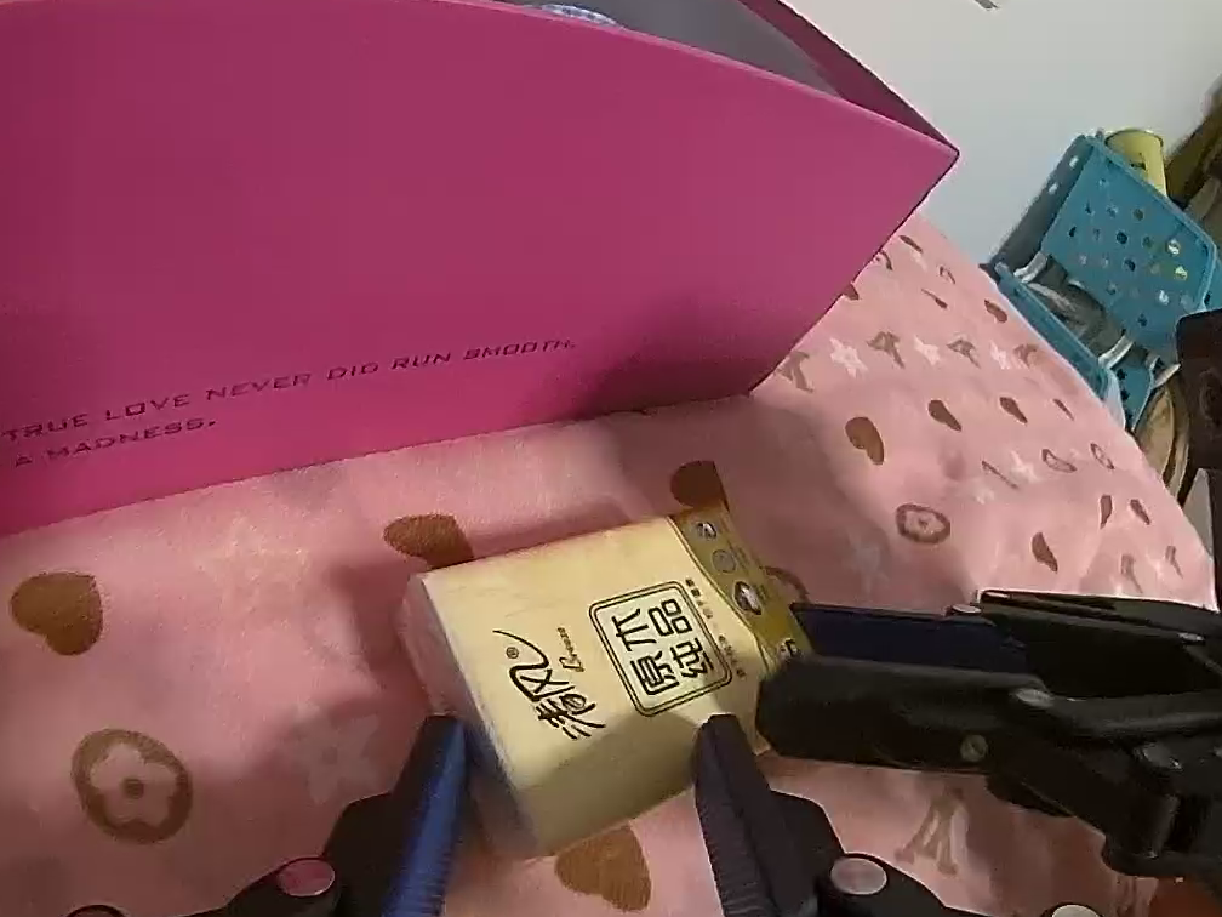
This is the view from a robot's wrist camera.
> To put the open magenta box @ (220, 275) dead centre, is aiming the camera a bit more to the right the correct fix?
no
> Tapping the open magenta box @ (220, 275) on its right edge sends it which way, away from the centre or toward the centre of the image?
away from the centre
